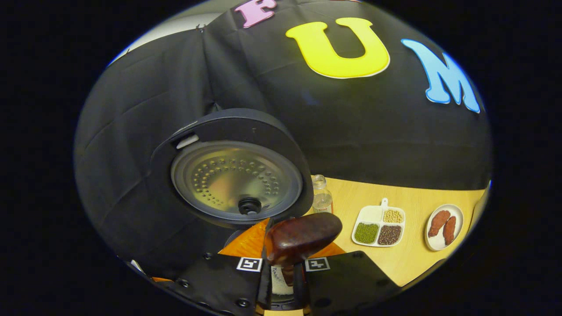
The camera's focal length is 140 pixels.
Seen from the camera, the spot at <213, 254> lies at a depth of 6.2 cm.
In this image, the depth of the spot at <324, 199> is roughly 31.3 cm.
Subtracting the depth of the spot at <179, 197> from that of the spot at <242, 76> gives 29.3 cm.
